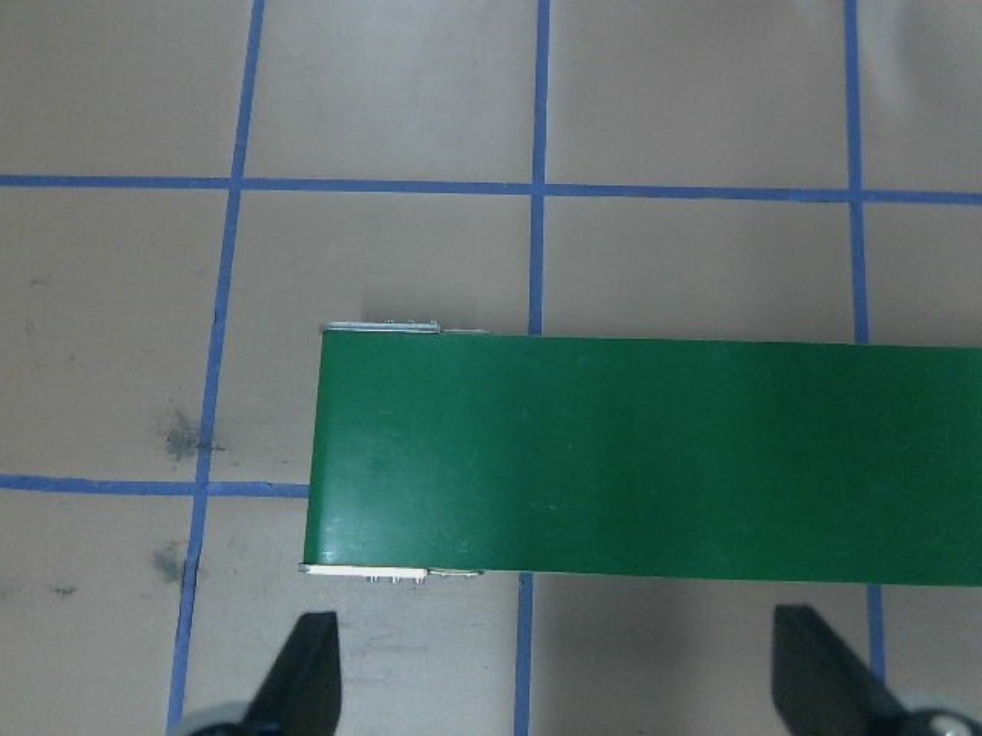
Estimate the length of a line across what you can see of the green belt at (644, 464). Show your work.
Physical size ≈ 14.7 cm
Edges: (642, 574), (647, 341)
Size in the image = √((647 - 642)² + (574 - 341)²) = 233 px
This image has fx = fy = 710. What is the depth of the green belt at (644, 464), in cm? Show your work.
Depth = focal length × physical size / size in the image = 710 × 14.7 / 233 = 44.8 cm
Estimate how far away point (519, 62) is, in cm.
58.6
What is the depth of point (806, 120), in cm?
56.8
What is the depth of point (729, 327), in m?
0.537
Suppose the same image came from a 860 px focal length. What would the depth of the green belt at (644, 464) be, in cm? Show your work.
Depth = focal length × physical size / size in the image = 860 × 14.7 / 233 = 54.3 cm
